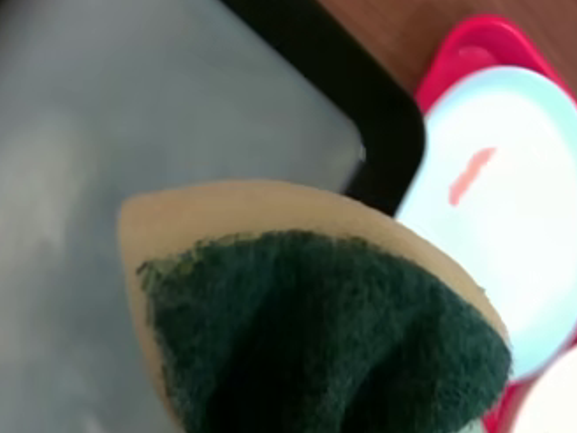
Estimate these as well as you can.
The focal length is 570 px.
Input: Tell me which of point x=65, y=421 and point x=333, y=359 sits nearer to the lens.
Output: The nearer one is point x=333, y=359.
Input: depth from camera for point x=36, y=268
Output: 8.9 in from the camera.
Input: Please report the distance between the lens and point x=475, y=182.
Output: I'd say 13.4 in.
Input: depth of point x=539, y=60
Output: About 14.0 in.
Input: What's the range from the camera to point x=6, y=13?
Output: 8.6 in.
